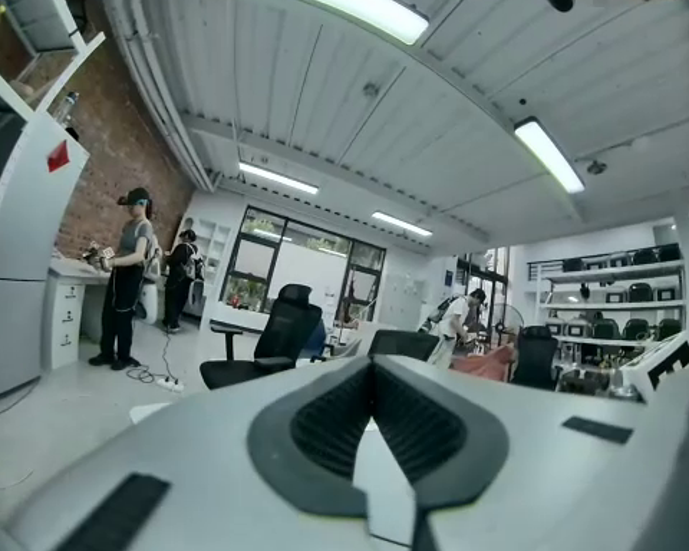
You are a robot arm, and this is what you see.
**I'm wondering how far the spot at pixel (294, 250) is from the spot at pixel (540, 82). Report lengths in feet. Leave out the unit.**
14.4

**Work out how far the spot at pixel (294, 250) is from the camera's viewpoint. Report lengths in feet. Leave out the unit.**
14.3

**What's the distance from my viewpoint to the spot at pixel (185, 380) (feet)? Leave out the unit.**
6.1

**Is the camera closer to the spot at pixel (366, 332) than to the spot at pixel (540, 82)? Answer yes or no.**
No

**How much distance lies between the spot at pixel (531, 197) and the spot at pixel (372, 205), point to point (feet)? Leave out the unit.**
8.8

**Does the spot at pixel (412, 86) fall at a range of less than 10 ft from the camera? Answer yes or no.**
Yes

